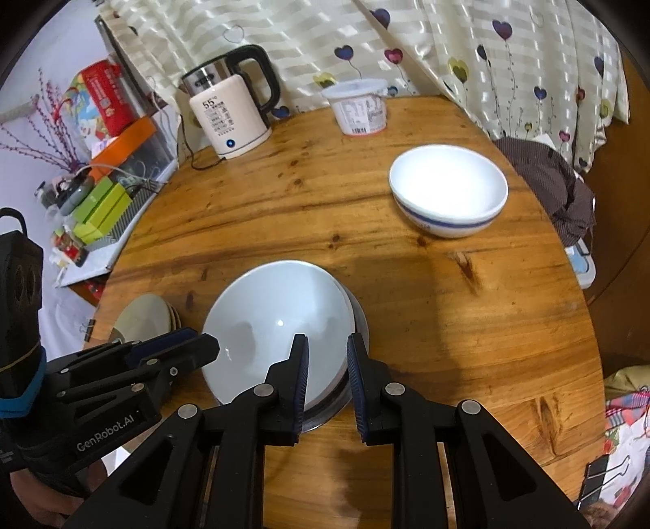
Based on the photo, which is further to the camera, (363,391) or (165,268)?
(165,268)

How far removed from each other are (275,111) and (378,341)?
632 mm

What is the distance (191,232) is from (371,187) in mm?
290

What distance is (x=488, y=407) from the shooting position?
137mm

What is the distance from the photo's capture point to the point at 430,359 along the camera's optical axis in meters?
0.17

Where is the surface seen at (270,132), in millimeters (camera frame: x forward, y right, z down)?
(516, -128, -344)

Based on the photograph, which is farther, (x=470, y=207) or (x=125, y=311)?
(x=125, y=311)

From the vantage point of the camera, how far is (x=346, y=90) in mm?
333

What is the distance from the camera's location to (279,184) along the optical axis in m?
0.36

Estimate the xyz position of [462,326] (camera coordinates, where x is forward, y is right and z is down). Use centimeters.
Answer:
(17.8, 11.2, 4.1)

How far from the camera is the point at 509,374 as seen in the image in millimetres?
143

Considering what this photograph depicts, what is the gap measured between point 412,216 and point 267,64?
469mm

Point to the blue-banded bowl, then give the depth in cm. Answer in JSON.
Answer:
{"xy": [449, 200], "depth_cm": 22.1}

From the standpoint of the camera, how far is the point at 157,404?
0.09 m

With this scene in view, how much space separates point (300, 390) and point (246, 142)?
1.786 feet

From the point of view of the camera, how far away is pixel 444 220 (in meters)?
0.17

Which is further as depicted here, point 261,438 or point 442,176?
point 442,176

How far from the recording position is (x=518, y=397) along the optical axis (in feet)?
0.43
